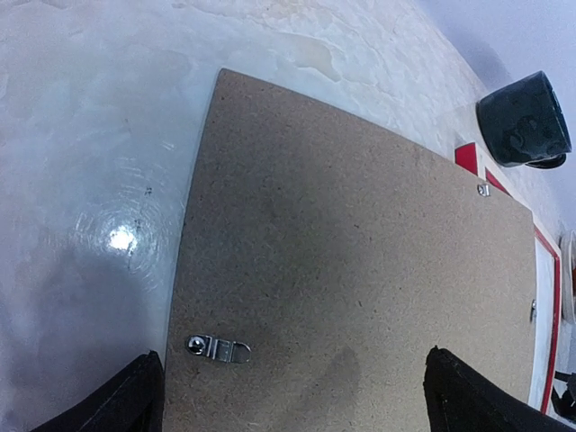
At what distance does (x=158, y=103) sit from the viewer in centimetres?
11.5

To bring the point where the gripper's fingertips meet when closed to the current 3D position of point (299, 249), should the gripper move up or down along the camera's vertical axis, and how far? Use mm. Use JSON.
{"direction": "up", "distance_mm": 37}

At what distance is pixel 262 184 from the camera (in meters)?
0.131

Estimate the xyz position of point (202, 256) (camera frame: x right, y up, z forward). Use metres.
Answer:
(-0.031, -0.015, 0.113)

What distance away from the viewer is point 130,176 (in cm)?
10.5

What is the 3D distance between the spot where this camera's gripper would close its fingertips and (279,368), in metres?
0.026

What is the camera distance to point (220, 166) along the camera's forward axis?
12.4cm

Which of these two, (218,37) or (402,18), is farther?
(402,18)

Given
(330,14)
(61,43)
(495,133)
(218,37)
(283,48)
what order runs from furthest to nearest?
(495,133)
(330,14)
(283,48)
(218,37)
(61,43)

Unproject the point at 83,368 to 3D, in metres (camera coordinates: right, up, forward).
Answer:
(-0.070, -0.051, 0.084)

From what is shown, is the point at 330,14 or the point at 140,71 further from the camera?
the point at 330,14

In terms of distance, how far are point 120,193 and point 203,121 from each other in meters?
0.045

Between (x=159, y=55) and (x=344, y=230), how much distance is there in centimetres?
11.5

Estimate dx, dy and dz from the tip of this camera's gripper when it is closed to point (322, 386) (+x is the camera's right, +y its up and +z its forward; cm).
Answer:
(1.3, -2.3, 2.9)

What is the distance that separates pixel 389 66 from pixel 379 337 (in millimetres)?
183

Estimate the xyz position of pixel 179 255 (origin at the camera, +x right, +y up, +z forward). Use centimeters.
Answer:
(-3.9, -1.4, 11.0)

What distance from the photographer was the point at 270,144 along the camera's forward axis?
0.449 ft

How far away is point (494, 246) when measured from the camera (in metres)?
0.215

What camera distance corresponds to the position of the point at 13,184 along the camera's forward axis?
0.081 meters

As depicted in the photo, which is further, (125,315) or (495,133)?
(495,133)

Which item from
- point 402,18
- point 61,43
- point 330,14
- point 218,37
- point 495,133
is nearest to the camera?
point 61,43

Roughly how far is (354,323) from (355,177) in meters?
0.071

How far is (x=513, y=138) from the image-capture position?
255 mm

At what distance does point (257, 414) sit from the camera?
108 mm

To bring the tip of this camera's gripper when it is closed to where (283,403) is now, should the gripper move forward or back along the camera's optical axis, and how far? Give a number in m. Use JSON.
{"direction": "forward", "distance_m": 0.020}

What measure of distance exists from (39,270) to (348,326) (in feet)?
0.416

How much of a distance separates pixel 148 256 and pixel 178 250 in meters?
0.012
